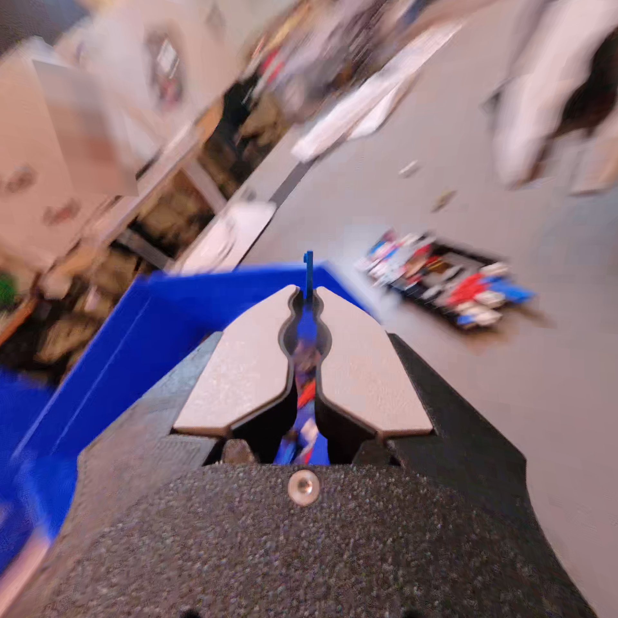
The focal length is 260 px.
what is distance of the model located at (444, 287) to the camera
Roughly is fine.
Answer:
about 0.21 m
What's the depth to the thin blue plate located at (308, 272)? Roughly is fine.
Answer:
about 0.13 m
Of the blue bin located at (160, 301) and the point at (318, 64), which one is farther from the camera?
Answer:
the point at (318, 64)
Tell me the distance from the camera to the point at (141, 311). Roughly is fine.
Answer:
about 0.33 m
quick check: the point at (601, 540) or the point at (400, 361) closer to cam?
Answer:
the point at (400, 361)
